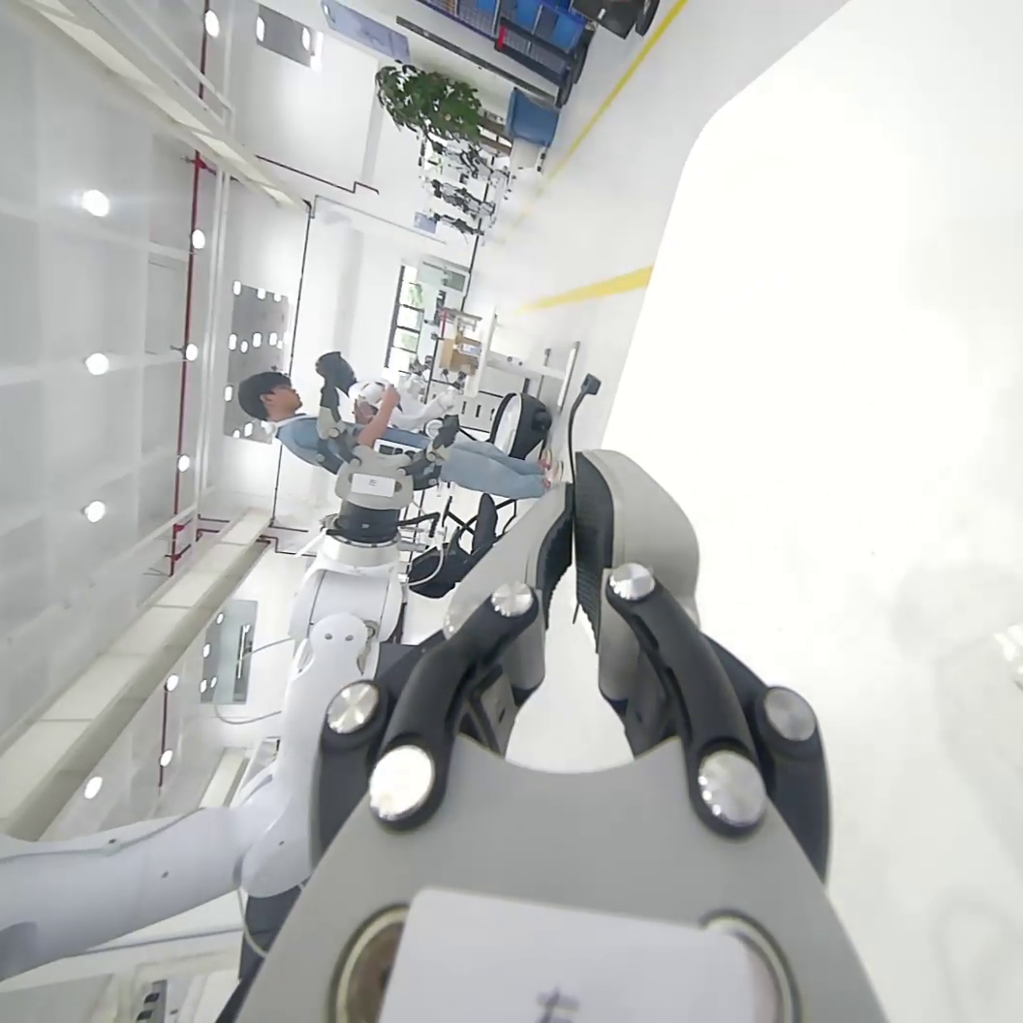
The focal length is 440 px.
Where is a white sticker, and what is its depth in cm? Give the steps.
Location: (476, 957)
Endpoints: (397, 956), (747, 956)
Size in pixels = 747 − 397 = 350 px
True size ≈ 3.4 cm
Depth = focal length × true size ÷ size in pixels = 440 × 3.4 ÷ 350 = 4.3 cm
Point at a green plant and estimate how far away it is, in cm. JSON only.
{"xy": [423, 101], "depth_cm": 441.2}
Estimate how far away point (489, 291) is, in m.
6.06
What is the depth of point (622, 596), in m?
0.09
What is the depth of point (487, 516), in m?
2.72
